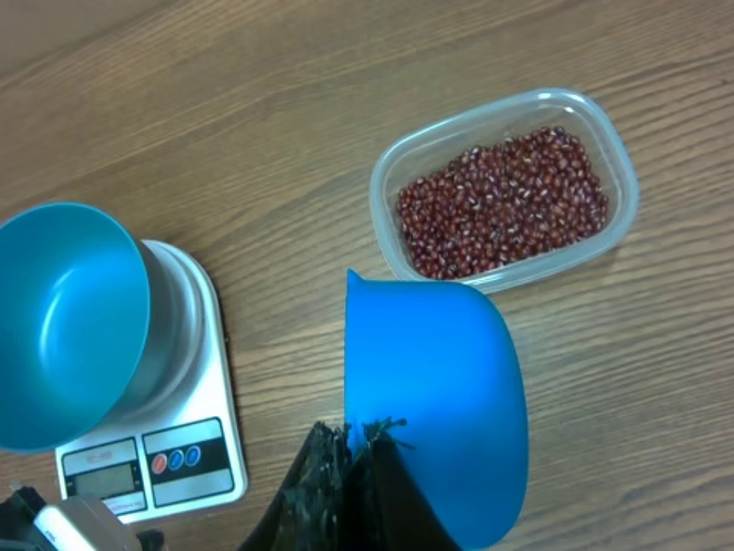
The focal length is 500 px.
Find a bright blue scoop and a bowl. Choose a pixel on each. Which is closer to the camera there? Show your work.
Bright blue scoop: at (433, 366), depth ≈ 10.6 cm
Bowl: at (55, 337), depth ≈ 39.8 cm
Depths: 10.6 < 39.8
Answer: bright blue scoop
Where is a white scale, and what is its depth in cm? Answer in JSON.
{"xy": [158, 461], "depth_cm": 37.7}
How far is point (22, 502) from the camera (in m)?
0.20
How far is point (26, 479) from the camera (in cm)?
41.9
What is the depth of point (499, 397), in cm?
10.6
